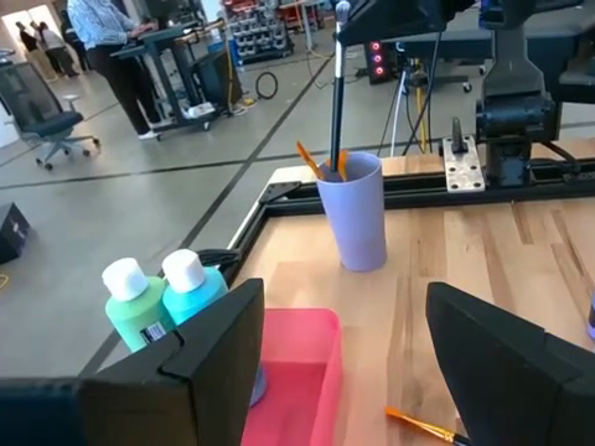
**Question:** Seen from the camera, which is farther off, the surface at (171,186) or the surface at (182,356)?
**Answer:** surface at (171,186)

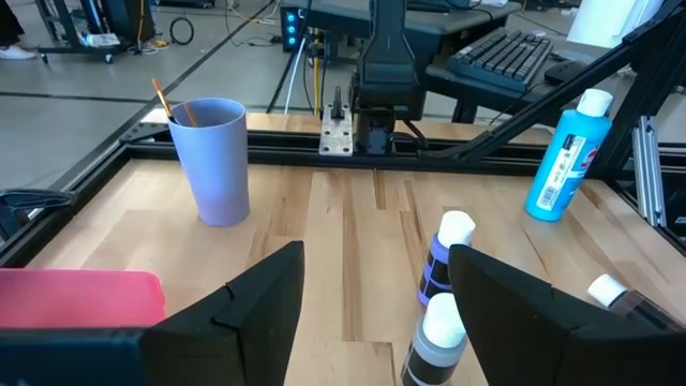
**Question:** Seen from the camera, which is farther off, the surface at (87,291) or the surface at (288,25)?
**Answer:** surface at (288,25)

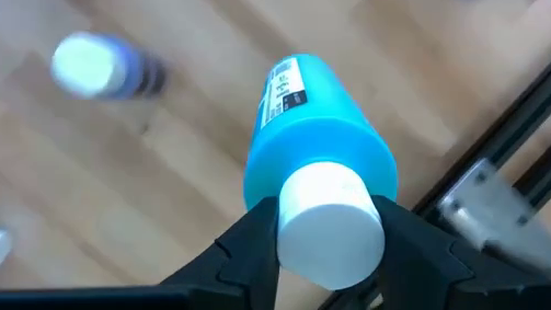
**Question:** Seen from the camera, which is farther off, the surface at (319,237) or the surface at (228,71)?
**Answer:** surface at (228,71)

